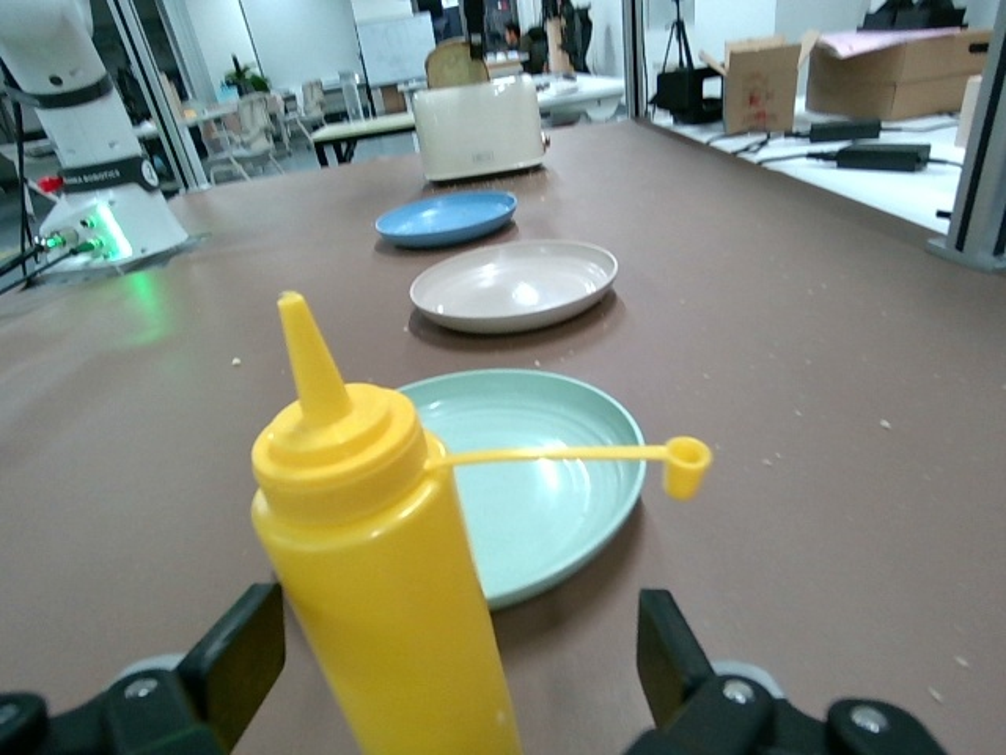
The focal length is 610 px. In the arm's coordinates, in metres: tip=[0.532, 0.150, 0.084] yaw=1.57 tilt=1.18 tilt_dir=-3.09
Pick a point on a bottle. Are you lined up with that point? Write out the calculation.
Bottle: pixel (379, 568)
Where the gripper would land if lowered vertically: (467, 601)
Error right in the image ≈ -0.011 m
Error up in the image ≈ -0.022 m (as if seen from straight overhead; perspective puts the point's pixel above the landing spot)
Image right, in the arm's axes = (cos(yaw), sin(yaw)) = (cos(1.57), sin(1.57)) = (0.001, 1.000)
Image up, in the arm's axes = (-sin(yaw), cos(yaw)) = (-1.000, 0.001)
Move = error right × image right + error up × image up = -0.011 × (0.001, 1.000) + (-0.022) × (-1.000, 0.001) = (0.022, -0.011) m
New position = tip + move = (0.532, 0.150) + (0.022, -0.011) = (0.554, 0.139) m
Length of the move = √(0.022² + (-0.011)²) = 0.025 m
Lined up (within 0.02 m)? 0.025 ≥ 0.02, so no
